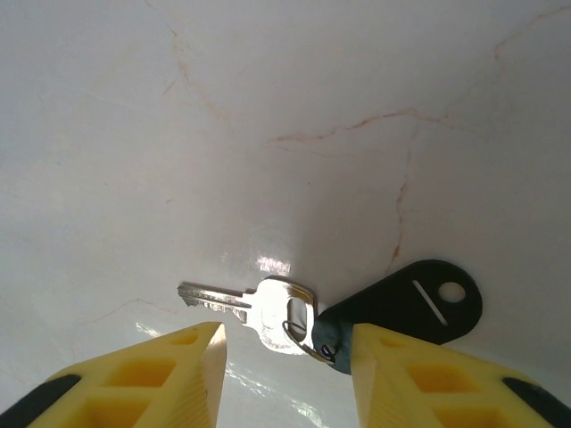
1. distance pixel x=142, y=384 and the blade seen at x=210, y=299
0.051 m.
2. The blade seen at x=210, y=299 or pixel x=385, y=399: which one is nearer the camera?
Pixel x=385, y=399.
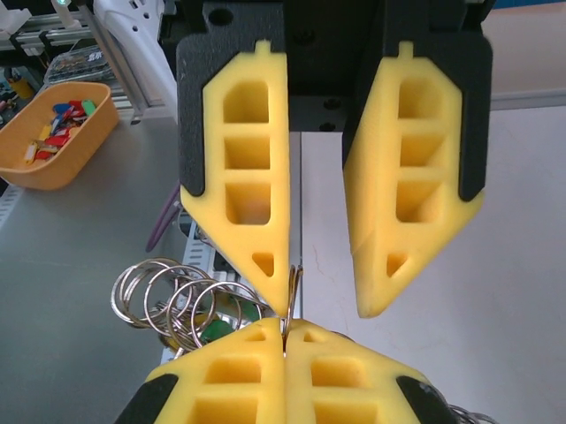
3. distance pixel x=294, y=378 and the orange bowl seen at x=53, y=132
0.800 m.
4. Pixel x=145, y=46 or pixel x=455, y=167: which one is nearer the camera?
Pixel x=455, y=167.
